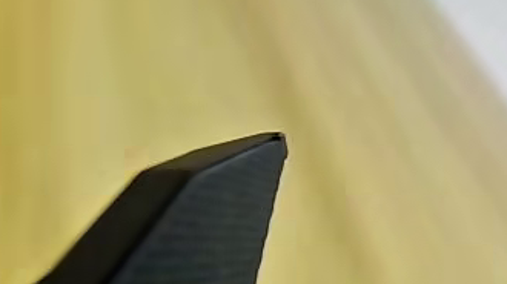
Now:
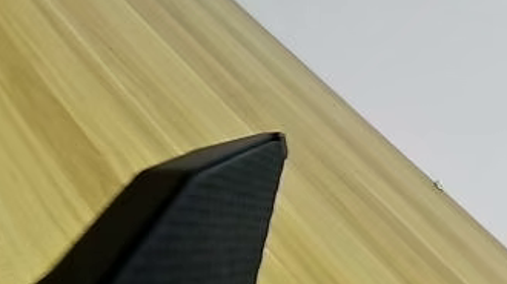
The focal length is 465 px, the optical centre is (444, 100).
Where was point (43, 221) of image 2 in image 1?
[290, 252]
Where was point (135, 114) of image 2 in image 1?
[363, 123]
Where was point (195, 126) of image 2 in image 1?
[410, 142]
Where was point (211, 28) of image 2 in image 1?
[418, 29]
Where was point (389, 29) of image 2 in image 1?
out of view
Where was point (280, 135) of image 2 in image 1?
on the gripper
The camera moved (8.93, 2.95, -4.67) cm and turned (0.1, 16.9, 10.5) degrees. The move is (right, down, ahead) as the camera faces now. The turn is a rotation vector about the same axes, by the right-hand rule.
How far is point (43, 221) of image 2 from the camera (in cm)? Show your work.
In image 1: (290, 252)
Lens distortion: small
With the camera's turn undone = (290, 252) rotated by (-0.1, -16.9, -10.5) degrees = (154, 319)
Parallax in x = 154 - 43 = 111 px
Pixels from centre = 154 - 444 = -290 px
Depth = (focal length × move right - pixels from centre × move ahead) / parallax = (465 × 8.93 - (-290) × (-4.67)) / 111 = (4152.45 - 1354.3) / 111 = 2798.15 / 111 = 25.2 cm
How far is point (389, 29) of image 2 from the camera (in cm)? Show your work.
In image 1: out of view, so can't triangulate
Estimated depth ≈ 79.2 cm
